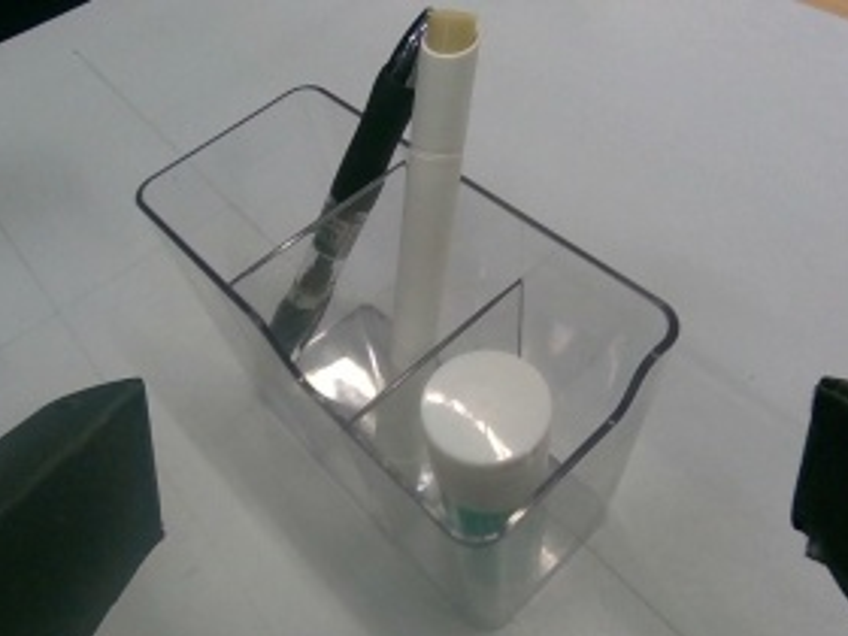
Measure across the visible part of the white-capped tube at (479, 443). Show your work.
Actual span ≈ 2.3 cm
Edge pixels: (425, 443), (549, 443)
Span in pixels = 549 - 425 = 124 px
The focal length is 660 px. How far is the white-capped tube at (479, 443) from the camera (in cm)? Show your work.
Depth = focal length × actual span / span in pixels = 660 × 2.3 / 124 = 12.2 cm
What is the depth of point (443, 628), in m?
0.200
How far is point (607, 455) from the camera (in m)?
0.150
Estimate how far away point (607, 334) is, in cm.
15.1
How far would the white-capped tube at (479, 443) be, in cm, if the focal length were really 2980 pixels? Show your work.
Depth = focal length × actual span / span in pixels = 2980 × 2.3 / 124 = 55.3 cm
